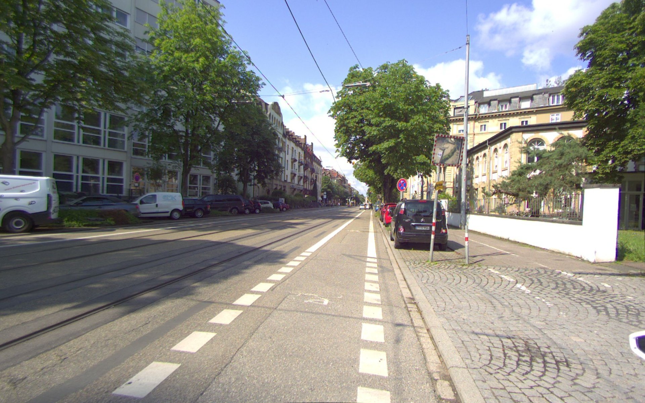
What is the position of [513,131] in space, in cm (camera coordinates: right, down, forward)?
(1606, -597, 2824)

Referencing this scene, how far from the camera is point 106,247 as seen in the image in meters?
7.75

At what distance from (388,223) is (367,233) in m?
5.05

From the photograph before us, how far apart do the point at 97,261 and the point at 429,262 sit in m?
7.01

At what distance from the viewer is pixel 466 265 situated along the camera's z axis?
7450mm

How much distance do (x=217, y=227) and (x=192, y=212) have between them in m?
9.49

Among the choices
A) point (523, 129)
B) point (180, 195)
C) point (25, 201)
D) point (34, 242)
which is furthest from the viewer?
point (523, 129)

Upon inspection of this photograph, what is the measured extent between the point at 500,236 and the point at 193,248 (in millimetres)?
10954

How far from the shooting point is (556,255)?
8.64 metres

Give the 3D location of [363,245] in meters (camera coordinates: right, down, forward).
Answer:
(1.15, 1.19, 9.83)

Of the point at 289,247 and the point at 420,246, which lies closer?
the point at 289,247

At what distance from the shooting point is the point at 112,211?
50.6ft

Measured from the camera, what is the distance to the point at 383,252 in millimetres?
9016

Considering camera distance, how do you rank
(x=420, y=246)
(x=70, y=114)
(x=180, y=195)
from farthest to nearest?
1. (x=70, y=114)
2. (x=180, y=195)
3. (x=420, y=246)

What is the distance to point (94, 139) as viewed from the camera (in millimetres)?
26422

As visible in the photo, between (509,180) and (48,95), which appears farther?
(509,180)

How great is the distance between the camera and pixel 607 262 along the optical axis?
25.7 feet

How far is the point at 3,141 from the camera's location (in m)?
24.8

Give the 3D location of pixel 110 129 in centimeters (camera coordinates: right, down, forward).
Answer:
(-1776, -591, 2732)

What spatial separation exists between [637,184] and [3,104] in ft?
115

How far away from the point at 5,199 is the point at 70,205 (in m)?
1.90

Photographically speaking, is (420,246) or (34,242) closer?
(34,242)

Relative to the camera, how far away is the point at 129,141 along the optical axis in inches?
1128
